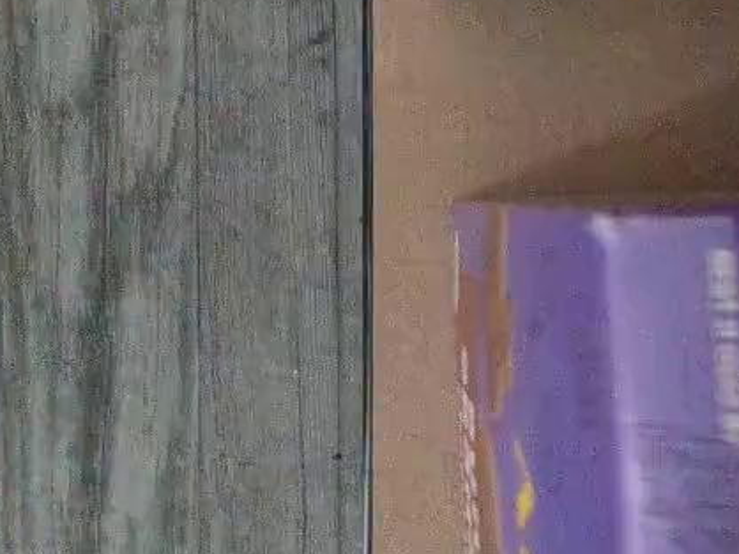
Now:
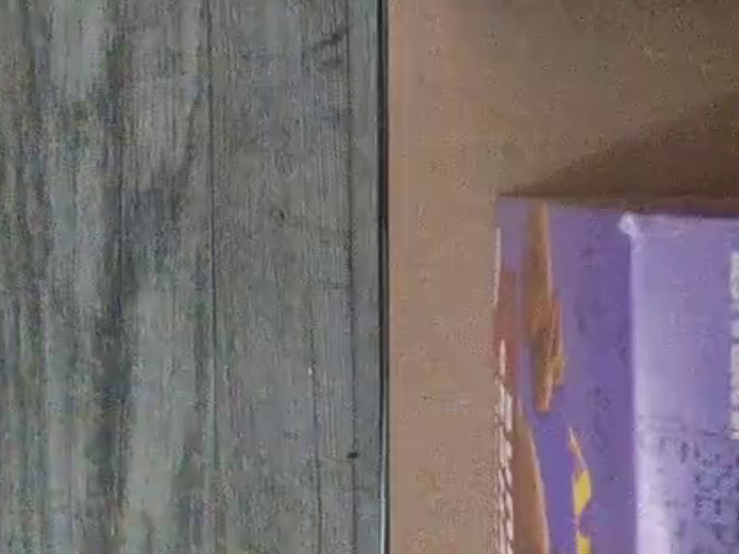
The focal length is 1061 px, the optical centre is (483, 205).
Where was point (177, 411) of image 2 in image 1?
[162, 411]
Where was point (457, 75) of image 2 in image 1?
[441, 72]
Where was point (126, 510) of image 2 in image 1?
[109, 511]
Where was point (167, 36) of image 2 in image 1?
[153, 34]
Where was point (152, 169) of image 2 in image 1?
[137, 166]
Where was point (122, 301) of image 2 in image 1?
[107, 300]
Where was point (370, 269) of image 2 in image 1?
[356, 269]
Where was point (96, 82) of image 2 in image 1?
[81, 80]
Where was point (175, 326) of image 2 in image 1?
[160, 326]
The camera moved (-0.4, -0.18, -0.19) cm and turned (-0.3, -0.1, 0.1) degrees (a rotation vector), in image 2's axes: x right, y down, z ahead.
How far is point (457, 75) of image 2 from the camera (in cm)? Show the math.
Match in image 1: (441, 72)
Lens distortion: small
Corrected for the turn = (441, 72) rotated by (0.3, 0.1, -0.1) degrees = (443, 66)
Disparity in x = 443 - 457 = -14 px
Pixels from centre = 443 - 483 = -40 px
Depth = (focal length · move right - pixels from centre · move ahead) / disparity = (1061 · (-0.4) - (-40) · (-0.19)) / (-14) = (-424.4 - 7.6) / (-14) = -432 / (-14) = 30.9 cm
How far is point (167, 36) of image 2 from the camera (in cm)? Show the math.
Match in image 1: (153, 34)
Lens distortion: small
Corrected for the turn = (153, 34) rotated by (0.3, 0.1, -0.1) degrees = (154, 29)
Disparity in x = 154 - 167 = -13 px
Pixels from centre = 154 - 483 = -329 px
Depth = (focal length · move right - pixels from centre · move ahead) / disparity = (1061 · (-0.4) - (-329) · (-0.19)) / (-13) = (-424.4 - 62.51) / (-13) = -486.91 / (-13) = 37.5 cm
